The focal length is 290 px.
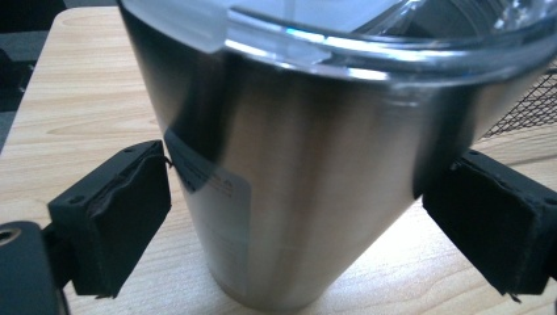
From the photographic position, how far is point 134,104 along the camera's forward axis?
9.71 inches

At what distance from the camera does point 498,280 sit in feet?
0.23

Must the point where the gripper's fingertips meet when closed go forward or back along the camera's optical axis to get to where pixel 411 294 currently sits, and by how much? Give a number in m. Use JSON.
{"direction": "forward", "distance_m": 0.060}

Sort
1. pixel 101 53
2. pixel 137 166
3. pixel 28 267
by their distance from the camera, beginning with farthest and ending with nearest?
pixel 101 53, pixel 137 166, pixel 28 267

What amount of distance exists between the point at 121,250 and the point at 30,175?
0.605ft

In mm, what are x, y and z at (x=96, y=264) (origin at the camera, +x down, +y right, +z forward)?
(24, -41, 64)

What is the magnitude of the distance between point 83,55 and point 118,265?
291 millimetres

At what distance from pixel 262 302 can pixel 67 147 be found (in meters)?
0.18

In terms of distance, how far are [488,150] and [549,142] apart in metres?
0.07

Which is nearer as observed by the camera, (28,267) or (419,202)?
(28,267)

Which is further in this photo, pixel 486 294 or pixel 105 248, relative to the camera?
pixel 486 294

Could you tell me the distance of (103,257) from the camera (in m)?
0.06

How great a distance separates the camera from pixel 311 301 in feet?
0.52

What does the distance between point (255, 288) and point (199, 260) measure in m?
0.06

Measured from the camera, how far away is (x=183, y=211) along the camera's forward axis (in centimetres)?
19.1

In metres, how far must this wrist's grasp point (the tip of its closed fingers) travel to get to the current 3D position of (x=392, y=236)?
0.12

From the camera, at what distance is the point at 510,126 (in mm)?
272

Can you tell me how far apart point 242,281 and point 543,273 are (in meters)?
0.10

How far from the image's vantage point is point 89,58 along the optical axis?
28.0 centimetres

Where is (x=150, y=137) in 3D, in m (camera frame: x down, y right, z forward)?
(-0.016, -0.101, 0.227)

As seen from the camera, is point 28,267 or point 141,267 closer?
point 28,267

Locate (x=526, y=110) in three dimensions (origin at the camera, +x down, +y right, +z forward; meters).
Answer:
(-0.047, 0.254, 0.288)

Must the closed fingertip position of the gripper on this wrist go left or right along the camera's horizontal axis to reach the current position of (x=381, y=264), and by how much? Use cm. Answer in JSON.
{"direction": "right", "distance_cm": 5.6}

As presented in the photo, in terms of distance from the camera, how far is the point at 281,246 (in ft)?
0.28

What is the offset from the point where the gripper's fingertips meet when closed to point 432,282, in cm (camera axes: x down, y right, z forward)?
(7.3, 8.7, 6.5)

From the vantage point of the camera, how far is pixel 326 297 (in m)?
0.17

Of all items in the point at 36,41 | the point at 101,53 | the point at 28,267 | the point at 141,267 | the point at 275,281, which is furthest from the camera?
the point at 36,41
